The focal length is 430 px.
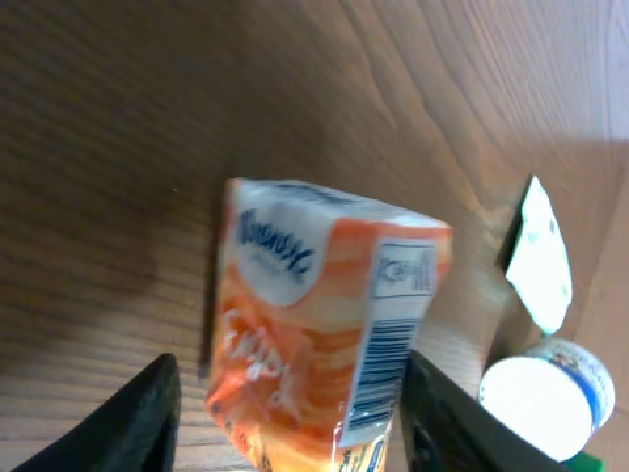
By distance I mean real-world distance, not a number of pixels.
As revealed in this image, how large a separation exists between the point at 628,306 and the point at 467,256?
0.532 metres

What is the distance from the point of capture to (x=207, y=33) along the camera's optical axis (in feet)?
0.370

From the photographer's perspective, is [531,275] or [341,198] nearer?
[341,198]

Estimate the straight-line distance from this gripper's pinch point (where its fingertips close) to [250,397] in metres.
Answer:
0.012

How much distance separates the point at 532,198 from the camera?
33.6cm

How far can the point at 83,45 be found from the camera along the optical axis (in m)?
0.090

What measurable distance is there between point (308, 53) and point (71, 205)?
0.295 feet

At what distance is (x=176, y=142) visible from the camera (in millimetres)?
112

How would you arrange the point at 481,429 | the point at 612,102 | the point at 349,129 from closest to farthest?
1. the point at 481,429
2. the point at 349,129
3. the point at 612,102

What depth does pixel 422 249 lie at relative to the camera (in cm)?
8.4

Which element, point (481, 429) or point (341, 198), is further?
point (341, 198)

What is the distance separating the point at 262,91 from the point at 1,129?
0.237ft

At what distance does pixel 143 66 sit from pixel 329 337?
78 millimetres

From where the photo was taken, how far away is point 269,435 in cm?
9.7

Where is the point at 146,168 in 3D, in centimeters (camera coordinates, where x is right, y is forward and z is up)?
(-4.4, 10.7, 1.8)

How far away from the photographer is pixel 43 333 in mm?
96

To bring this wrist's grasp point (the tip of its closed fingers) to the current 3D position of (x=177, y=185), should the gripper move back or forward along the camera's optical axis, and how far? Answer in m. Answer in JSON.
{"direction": "forward", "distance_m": 0.020}

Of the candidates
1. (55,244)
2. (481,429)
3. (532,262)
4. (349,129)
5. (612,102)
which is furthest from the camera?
(612,102)

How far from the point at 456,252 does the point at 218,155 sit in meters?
0.188

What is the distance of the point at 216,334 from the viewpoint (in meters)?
0.117

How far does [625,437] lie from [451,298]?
532mm

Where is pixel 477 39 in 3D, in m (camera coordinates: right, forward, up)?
(0.087, 0.232, 0.104)

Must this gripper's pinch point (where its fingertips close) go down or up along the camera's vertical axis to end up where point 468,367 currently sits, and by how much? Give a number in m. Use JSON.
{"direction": "down", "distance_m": 0.065}

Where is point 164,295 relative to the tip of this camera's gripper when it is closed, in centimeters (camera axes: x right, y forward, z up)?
(-3.6, 2.4, 1.7)

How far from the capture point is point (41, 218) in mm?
91

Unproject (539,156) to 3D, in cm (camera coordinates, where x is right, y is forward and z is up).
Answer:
(18.0, 35.3, 6.4)

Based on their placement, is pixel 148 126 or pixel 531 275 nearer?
pixel 148 126
